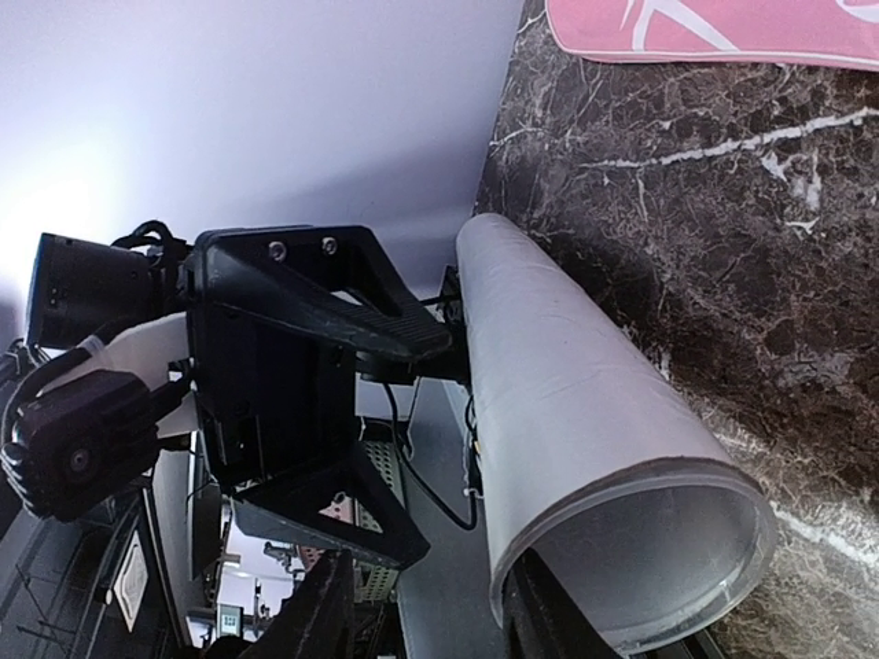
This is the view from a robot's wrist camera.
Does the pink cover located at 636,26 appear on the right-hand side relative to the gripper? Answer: Yes.
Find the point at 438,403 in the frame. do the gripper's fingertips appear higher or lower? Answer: Lower.
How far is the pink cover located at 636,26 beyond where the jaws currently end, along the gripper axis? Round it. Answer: 0.27 meters.
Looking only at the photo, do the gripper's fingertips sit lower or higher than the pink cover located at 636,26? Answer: Lower.
